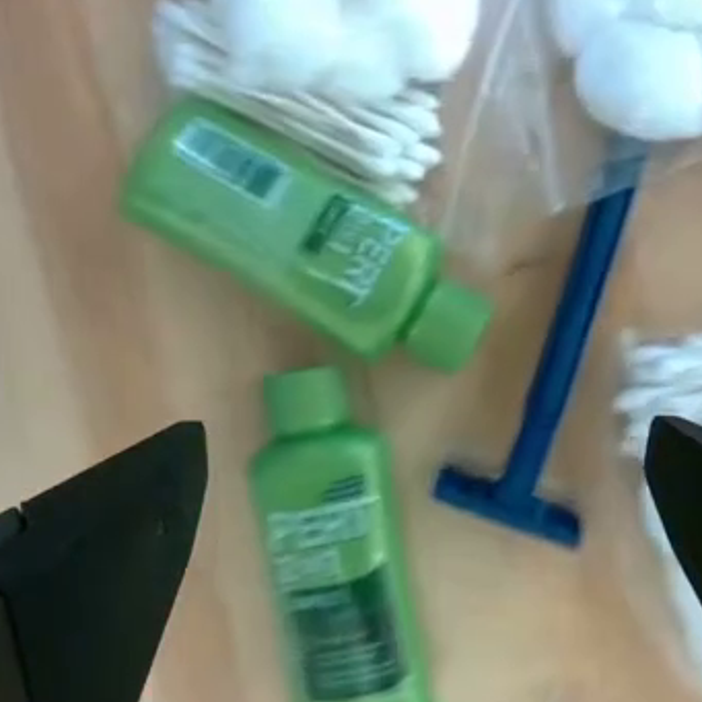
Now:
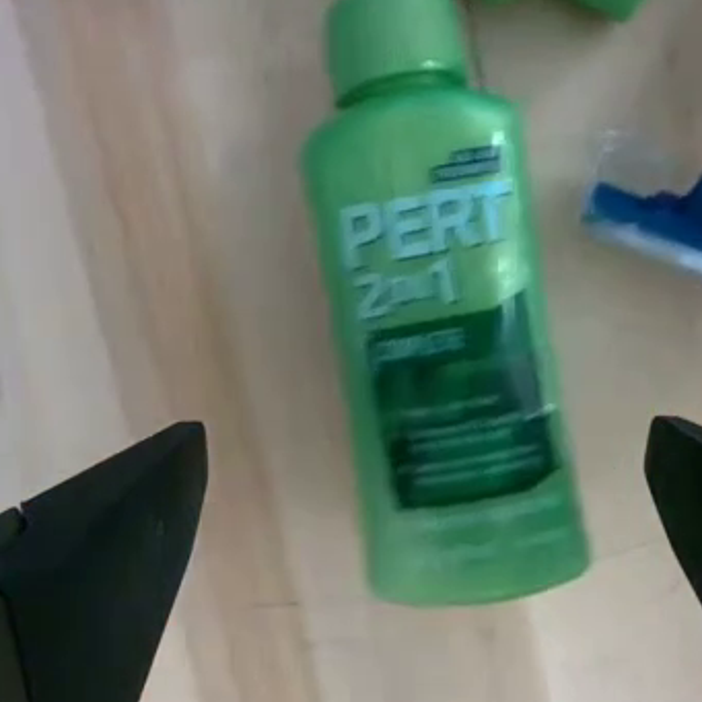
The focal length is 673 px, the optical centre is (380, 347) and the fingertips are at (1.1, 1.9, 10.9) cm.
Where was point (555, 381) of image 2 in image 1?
[406, 615]
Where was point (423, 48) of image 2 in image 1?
[321, 411]
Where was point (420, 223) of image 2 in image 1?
[317, 526]
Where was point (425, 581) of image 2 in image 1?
out of view
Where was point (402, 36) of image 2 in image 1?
[308, 404]
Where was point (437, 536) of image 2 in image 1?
out of view
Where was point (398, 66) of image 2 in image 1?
[305, 423]
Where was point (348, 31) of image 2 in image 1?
[275, 399]
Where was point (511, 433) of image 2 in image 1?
[376, 654]
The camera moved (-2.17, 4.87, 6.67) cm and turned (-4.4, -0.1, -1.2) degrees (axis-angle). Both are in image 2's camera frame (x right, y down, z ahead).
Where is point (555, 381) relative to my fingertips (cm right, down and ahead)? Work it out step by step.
In image 1: (406, 615)
Lens distortion: small
Corrected for the turn = (406, 615) rotated by (4.4, 0.1, 1.2) degrees = (402, 557)
Shift in y = 557 - 381 = 176 px
Pixels from centre = 557 - 347 = 210 px
Depth = (focal length * move down - pixels from centre * move ahead) / shift = (673 * 4.87 - 210 * 6.67) / 176 = (3277.51 - 1400.7) / 176 = 1876.81 / 176 = 10.7 cm
Right of the camera = (x - centre x) * depth / focal length = (555 - 380) * 10.7 / 673 = 2.8 cm
Down from the camera = (y - centre y) * depth / focal length = (381 - 347) * 10.7 / 673 = 0.5 cm
Offset = (right, down, depth) - fingertips = (2.8, 0.5, 10.7) - (1.1, 1.9, 10.9) = (1.7, -1.4, -0.2) cm
Between the fingers? maybe
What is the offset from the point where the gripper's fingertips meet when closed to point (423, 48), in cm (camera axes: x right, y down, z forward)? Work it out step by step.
In image 1: (321, 411)
Lens distortion: small
Corrected for the turn = (321, 411) rotated by (4.4, 0.1, 1.2) degrees = (322, 358)
Shift in y = 358 - 48 = 310 px
Pixels from centre = 358 - 347 = 11 px
Depth = (focal length * move down - pixels from centre * move ahead) / shift = (673 * 4.87 - 11 * 6.67) / 310 = (3277.51 - 73.37) / 310 = 3204.14 / 310 = 10.3 cm
Right of the camera = (x - centre x) * depth / focal length = (423 - 380) * 10.3 / 673 = 0.7 cm
Down from the camera = (y - centre y) * depth / focal length = (48 - 347) * 10.3 / 673 = -4.6 cm
Offset = (right, down, depth) - fingertips = (0.7, -4.6, 10.3) - (1.1, 1.9, 10.9) = (-0.4, -6.5, -0.6) cm
Between the fingers? no
